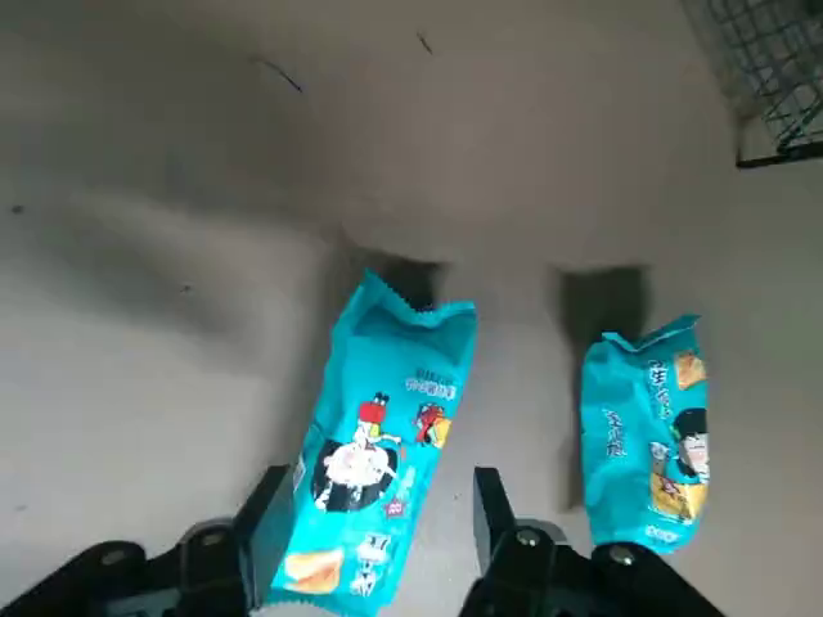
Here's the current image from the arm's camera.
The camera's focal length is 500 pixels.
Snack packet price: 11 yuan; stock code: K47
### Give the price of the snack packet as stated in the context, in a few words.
11 yuan

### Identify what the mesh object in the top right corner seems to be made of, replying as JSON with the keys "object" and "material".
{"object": "mesh object", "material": "metal wire"}

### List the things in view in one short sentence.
There are two teal snack packets, part of a dark wire mesh basket and two black gripper fingers on a pale surface.

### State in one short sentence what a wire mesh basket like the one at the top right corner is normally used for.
It is normally used for holding and storing items.

